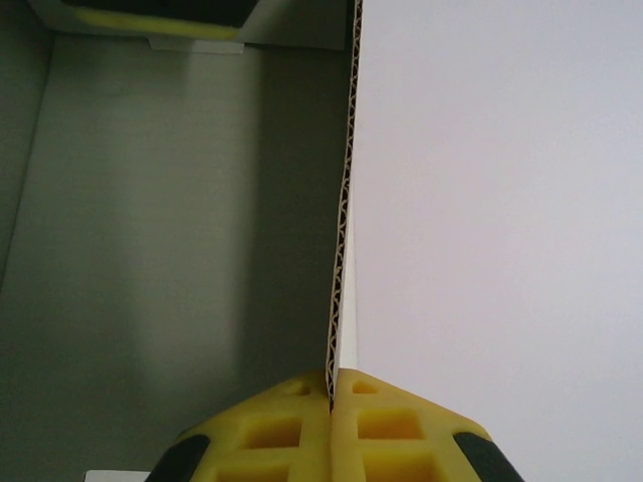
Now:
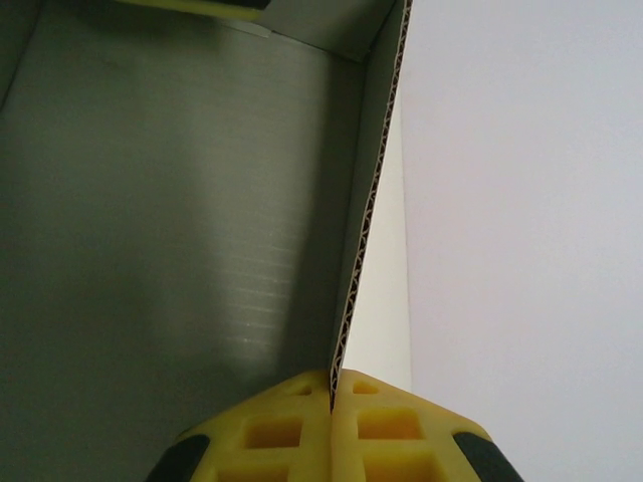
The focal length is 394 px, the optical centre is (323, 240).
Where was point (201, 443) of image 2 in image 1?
on the gripper
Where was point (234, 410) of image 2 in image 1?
on the gripper
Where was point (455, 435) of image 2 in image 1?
on the gripper
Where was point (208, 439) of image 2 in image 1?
on the gripper
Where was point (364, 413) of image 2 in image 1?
on the gripper
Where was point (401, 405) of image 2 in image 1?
on the gripper
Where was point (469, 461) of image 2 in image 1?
on the gripper
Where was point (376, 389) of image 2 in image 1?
on the gripper
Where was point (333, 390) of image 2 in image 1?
on the gripper
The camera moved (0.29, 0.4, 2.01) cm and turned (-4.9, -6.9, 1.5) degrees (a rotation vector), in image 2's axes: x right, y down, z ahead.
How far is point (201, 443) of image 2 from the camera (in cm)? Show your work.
In image 1: it moves with the camera, so can't triangulate
Estimated depth ≈ 6.2 cm
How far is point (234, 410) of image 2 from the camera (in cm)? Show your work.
In image 1: it moves with the camera, so can't triangulate
Estimated depth ≈ 7.2 cm
